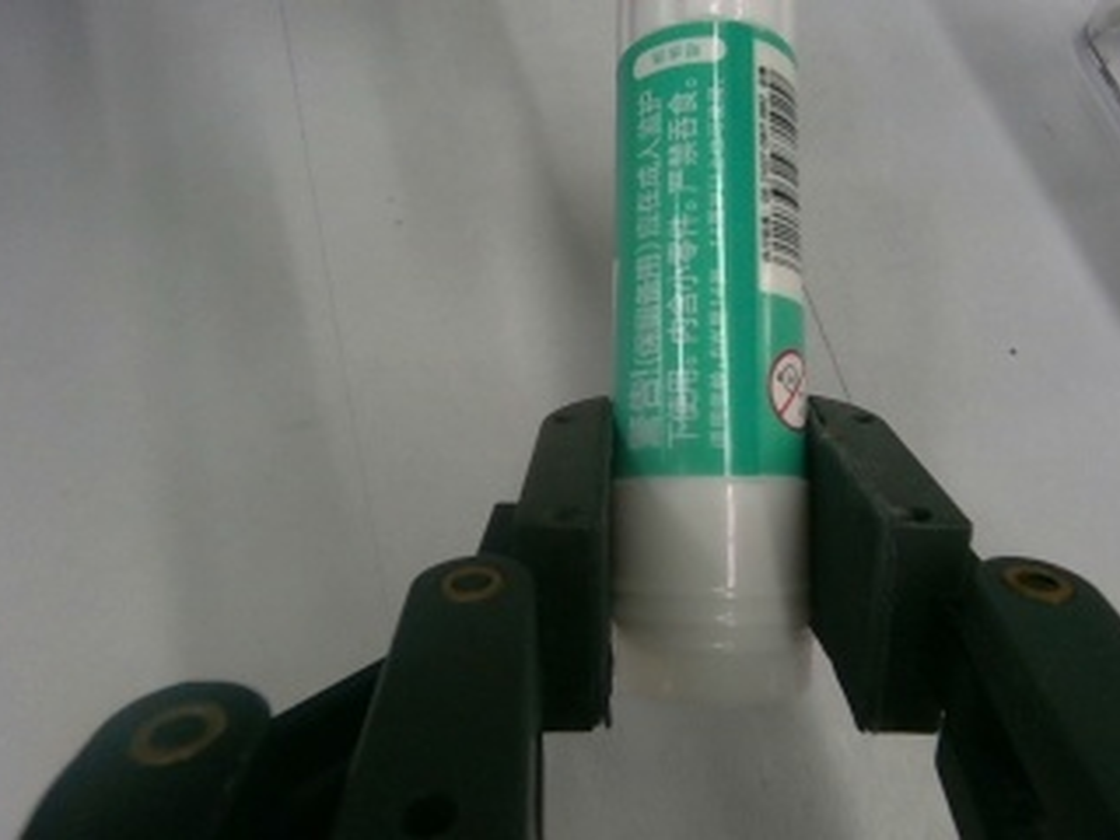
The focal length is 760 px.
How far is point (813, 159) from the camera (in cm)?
15.9
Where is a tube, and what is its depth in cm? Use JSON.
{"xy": [708, 292], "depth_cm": 7.8}
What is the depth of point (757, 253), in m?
0.080
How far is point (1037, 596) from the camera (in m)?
0.065
